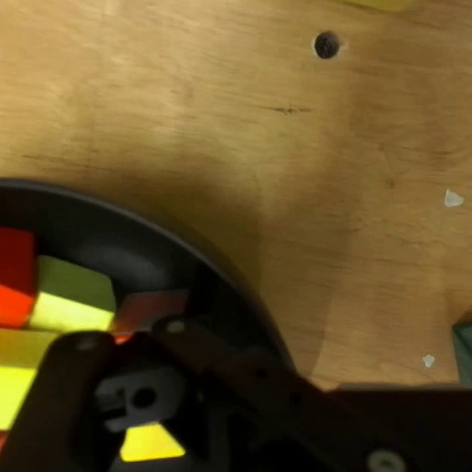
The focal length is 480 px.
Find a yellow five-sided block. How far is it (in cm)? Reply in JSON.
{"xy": [74, 307], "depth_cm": 16.9}
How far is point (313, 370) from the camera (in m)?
0.213
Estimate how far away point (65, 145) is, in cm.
18.5
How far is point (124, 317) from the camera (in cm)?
17.7
